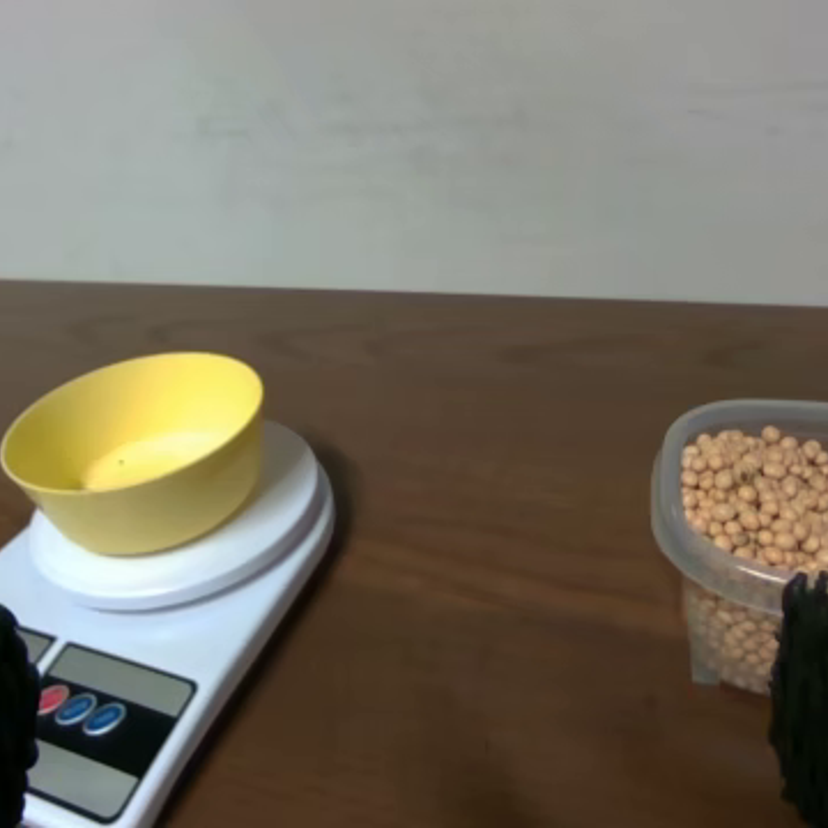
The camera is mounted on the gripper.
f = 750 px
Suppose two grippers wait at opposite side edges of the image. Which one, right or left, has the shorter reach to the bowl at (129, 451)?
left

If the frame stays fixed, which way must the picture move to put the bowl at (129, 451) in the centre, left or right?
right

